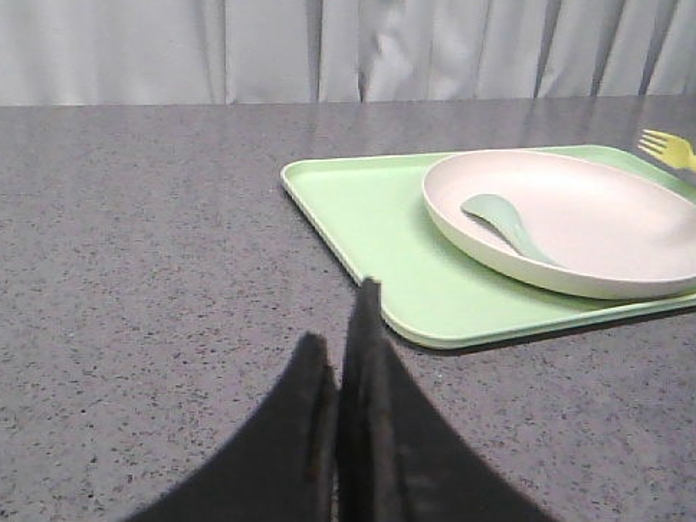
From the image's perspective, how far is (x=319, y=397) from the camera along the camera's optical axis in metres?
0.10

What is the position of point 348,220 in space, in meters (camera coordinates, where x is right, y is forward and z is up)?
(0.001, 0.546, 0.031)

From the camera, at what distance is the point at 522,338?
1.424ft

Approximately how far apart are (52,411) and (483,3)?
2.290 feet

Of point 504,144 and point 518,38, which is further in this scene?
point 518,38

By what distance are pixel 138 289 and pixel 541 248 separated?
294mm

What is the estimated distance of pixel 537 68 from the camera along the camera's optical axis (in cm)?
92.3

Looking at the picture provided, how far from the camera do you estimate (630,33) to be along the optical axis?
95.2 centimetres

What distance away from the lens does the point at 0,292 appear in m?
0.42

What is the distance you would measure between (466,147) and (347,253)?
28.8 cm

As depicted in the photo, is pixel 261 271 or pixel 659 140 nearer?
pixel 261 271

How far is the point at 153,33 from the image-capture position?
2.349ft

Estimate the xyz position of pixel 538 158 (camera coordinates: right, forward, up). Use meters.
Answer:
(0.174, 0.640, 0.093)

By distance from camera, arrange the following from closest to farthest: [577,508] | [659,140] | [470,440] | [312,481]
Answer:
[312,481], [577,508], [470,440], [659,140]

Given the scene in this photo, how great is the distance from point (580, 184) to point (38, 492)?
497 mm

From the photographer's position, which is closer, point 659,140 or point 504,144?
point 659,140

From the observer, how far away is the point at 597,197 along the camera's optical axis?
61.8cm

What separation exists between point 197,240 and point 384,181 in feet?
0.64

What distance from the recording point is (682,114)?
92.6cm

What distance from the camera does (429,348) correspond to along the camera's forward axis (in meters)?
0.41

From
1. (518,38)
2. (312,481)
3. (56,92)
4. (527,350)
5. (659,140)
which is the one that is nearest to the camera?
(312,481)

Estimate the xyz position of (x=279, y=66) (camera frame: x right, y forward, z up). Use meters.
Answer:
(-0.076, 0.780, 0.217)

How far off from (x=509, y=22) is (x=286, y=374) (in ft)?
2.81
